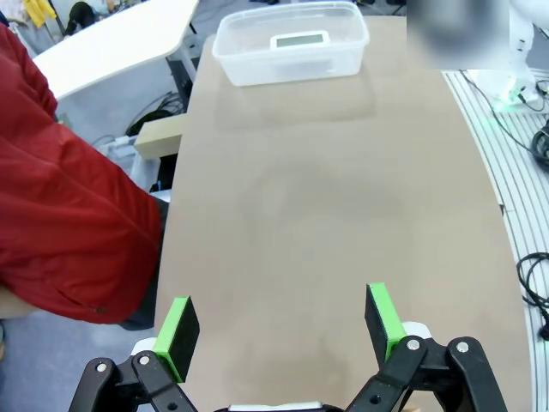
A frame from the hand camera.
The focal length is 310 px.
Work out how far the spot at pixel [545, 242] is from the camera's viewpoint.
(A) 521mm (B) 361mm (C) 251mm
A

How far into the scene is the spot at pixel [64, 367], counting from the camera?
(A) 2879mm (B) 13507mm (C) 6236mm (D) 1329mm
D

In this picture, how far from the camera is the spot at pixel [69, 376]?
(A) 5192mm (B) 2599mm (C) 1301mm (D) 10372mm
C

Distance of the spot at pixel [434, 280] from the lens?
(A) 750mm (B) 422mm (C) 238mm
B

